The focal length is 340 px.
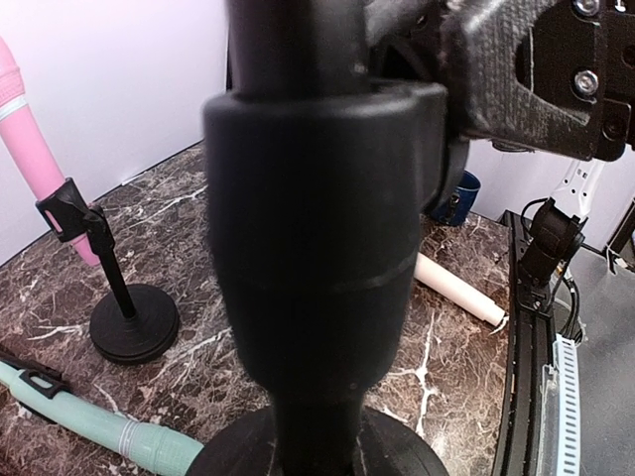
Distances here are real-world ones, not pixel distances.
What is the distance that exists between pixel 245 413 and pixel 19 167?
0.308m

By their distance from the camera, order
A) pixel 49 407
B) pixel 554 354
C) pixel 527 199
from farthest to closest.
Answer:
pixel 527 199 > pixel 554 354 > pixel 49 407

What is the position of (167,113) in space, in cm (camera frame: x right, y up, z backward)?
(-30.7, 27.3, -66.0)

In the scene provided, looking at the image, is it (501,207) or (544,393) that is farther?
(501,207)

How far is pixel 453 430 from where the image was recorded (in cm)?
29.9

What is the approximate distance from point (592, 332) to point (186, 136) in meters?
0.923

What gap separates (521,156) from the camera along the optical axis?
2.007 feet

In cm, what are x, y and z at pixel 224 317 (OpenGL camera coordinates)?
(-10.0, -9.3, -38.9)

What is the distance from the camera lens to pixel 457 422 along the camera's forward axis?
30.6 centimetres

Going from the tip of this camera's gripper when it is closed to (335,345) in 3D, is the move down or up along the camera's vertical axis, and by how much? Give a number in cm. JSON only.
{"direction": "up", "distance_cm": 4.0}

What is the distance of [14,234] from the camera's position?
1.361ft

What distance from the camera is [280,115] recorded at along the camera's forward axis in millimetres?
31

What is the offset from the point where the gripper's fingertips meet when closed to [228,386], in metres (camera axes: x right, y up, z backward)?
(-0.085, -0.096, -0.229)

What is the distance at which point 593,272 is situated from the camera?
53.9 cm

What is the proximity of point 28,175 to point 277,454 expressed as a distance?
29.1 cm

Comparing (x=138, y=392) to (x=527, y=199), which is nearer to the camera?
(x=138, y=392)

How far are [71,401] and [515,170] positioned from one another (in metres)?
0.827

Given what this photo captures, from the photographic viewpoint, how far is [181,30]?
58.5 cm

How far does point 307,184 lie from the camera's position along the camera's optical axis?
33mm

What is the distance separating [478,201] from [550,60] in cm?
72.1

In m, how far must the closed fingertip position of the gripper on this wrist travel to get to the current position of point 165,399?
0.275

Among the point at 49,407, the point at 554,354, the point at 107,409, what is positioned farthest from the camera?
the point at 554,354

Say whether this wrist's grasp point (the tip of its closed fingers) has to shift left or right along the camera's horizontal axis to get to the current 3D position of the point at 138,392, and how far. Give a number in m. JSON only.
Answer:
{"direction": "left", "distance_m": 0.179}

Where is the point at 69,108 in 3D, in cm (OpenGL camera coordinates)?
(-39.8, 21.8, -44.0)

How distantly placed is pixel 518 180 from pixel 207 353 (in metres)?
0.689

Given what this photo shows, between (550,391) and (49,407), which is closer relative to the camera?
(49,407)

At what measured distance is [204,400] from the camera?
1.002 ft
